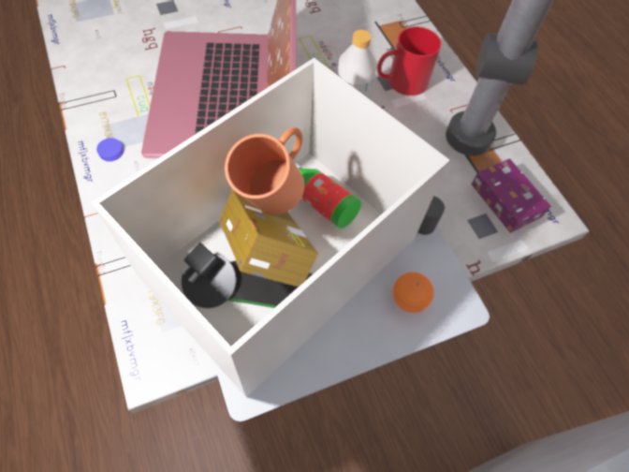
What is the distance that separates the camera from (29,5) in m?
2.17

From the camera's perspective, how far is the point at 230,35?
1075 millimetres

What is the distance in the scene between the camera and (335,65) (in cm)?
106.3

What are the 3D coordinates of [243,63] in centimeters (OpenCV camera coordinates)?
(-14.5, -35.5, 103.4)

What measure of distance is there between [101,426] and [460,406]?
3.270 ft

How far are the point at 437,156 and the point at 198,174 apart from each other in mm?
338

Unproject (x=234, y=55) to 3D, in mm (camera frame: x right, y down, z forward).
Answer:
(-166, -374, 1045)

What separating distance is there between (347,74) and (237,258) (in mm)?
397

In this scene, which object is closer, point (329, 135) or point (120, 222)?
point (120, 222)

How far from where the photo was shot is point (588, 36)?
224.5cm

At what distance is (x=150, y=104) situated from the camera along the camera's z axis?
38.24 inches

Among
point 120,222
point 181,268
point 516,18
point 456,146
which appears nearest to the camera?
point 120,222

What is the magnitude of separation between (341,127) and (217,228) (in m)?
0.27

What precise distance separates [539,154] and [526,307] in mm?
645

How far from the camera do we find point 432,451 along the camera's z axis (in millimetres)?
1368

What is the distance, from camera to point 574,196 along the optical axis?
181.0 centimetres

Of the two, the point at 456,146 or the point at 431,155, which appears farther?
the point at 456,146

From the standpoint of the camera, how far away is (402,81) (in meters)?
1.00

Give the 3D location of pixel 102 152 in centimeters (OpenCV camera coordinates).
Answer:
(-38.0, -15.0, 90.7)

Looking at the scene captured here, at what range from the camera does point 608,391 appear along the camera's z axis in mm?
1468

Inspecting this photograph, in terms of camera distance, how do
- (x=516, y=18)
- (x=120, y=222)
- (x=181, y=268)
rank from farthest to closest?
1. (x=181, y=268)
2. (x=516, y=18)
3. (x=120, y=222)

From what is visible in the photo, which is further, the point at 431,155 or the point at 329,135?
the point at 329,135

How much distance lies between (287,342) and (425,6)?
2082 mm
